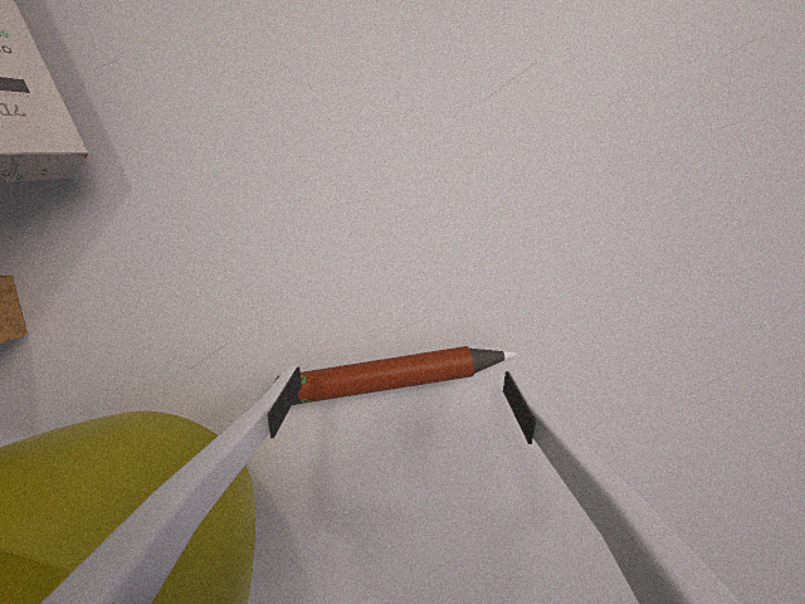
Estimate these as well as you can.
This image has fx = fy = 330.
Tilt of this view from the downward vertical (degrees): 15
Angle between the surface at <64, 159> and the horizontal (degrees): 90
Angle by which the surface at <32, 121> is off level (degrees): 53
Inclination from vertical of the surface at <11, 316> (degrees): 0
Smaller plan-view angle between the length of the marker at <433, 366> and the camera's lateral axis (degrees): 9
